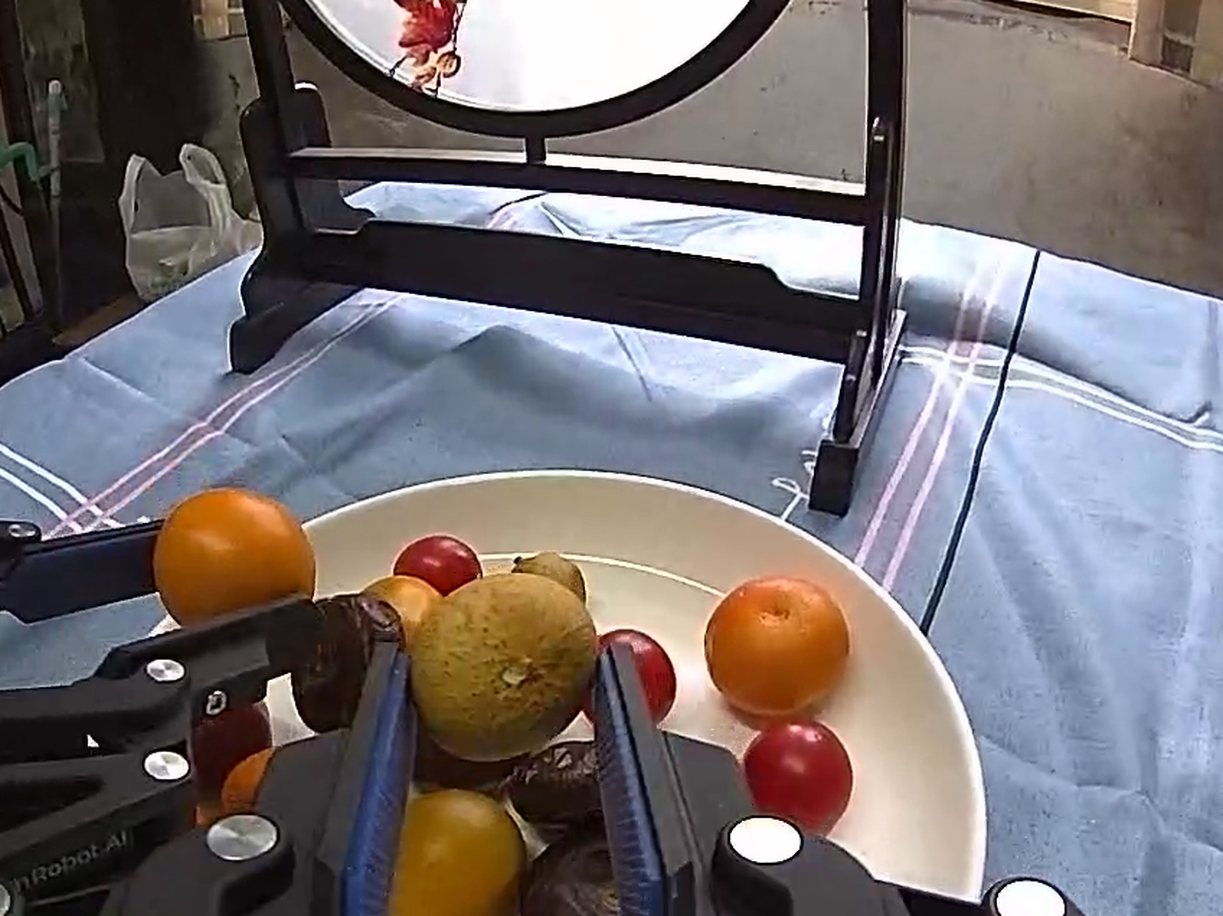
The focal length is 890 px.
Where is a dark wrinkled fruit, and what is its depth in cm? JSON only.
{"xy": [568, 906], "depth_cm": 18.8}
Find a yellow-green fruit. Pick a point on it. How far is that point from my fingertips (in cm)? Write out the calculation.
Where the fingertips would meet: at (513, 692), depth ≈ 12.9 cm
Yellow-green fruit: at (503, 660), depth ≈ 11.6 cm
Ahead = object depth − fingertip depth = 11.6 − 12.9 = -1.3 cm
Right of the fingertips ≈ -0.1 cm
Down from the fingertips ≈ -0.8 cm
Distance = √(ahead² + right² + down²) = √((-1.3)² + (-0.1)² + (-0.8)²) = 1.5 cm
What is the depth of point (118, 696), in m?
0.138
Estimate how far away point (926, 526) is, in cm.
32.6
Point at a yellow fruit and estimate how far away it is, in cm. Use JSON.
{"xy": [455, 849], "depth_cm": 19.5}
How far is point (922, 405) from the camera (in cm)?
39.5
